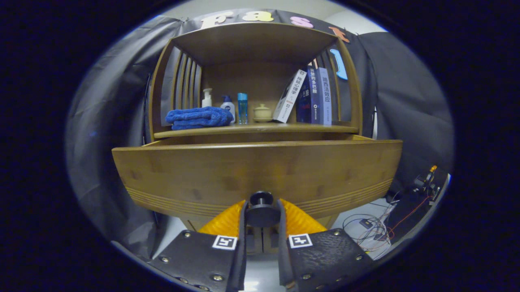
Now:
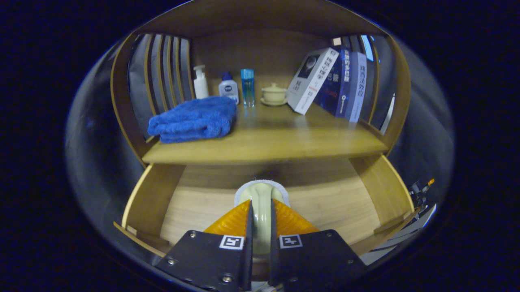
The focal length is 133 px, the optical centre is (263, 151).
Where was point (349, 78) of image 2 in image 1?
[317, 90]
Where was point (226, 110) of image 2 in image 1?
[225, 110]
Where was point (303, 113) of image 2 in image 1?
[284, 122]
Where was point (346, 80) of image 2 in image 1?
[314, 92]
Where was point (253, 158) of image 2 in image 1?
[240, 128]
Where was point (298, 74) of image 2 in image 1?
[281, 97]
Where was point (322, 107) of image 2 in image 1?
[303, 121]
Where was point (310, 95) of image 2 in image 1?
[288, 106]
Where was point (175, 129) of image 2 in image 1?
[188, 116]
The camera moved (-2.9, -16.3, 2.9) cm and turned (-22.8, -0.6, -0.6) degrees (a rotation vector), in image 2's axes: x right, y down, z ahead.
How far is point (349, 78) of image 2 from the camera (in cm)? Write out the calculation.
In image 1: (317, 90)
Lens distortion: too large to triangulate
Estimated depth: about 24.6 cm
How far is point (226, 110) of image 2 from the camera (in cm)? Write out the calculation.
In image 1: (225, 110)
Lens distortion: too large to triangulate
Estimated depth: about 23.8 cm
